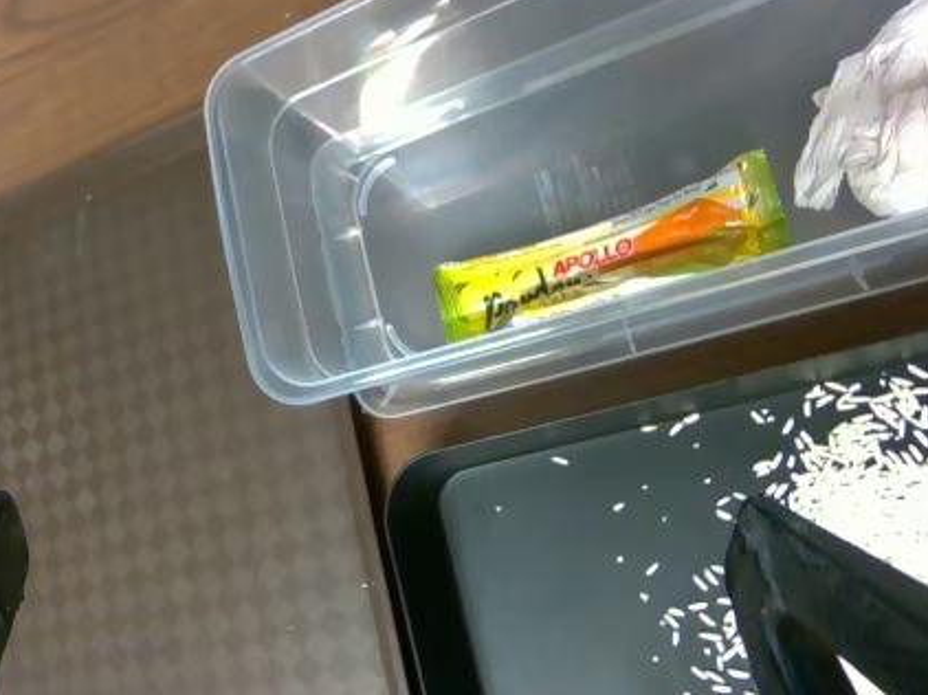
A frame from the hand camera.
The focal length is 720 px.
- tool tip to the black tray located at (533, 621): 22.5 cm
